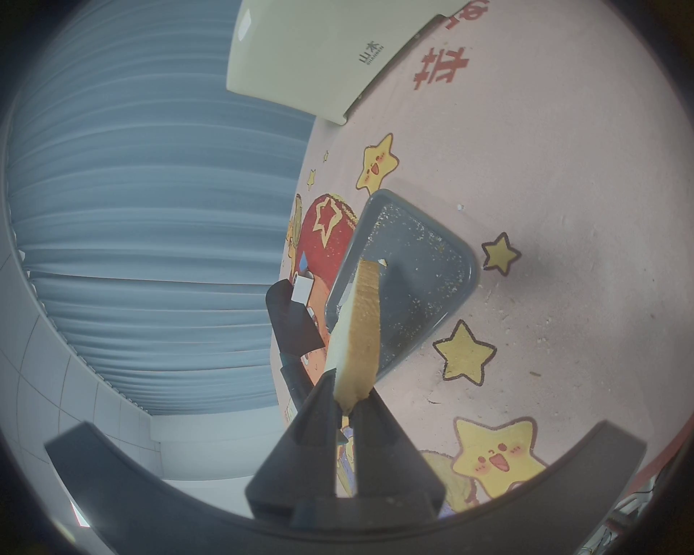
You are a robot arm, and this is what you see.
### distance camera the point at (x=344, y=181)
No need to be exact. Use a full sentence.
The range from the camera to the point at (x=344, y=181) is 21 centimeters.

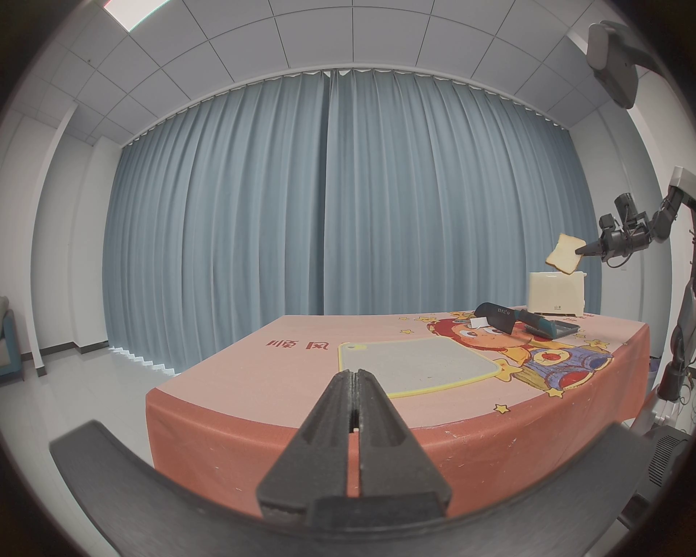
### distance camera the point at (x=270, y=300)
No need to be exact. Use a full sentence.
The range from the camera to the point at (x=270, y=300) is 122 centimeters.

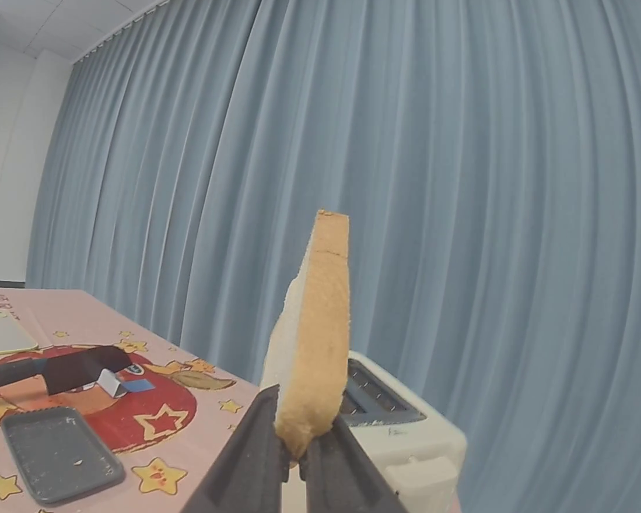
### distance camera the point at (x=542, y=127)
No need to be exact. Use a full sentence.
The range from the camera to the point at (x=542, y=127) is 80 centimeters.

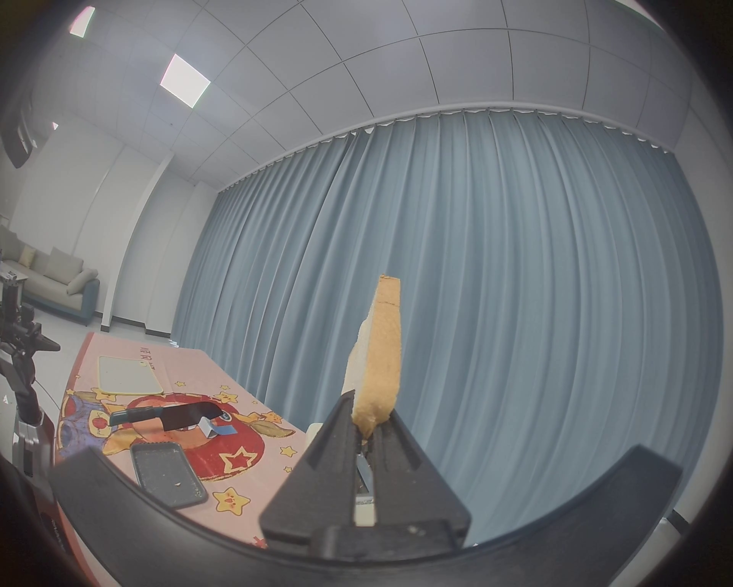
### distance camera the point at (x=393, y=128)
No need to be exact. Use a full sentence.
The range from the camera to the point at (x=393, y=128) is 138 centimeters.

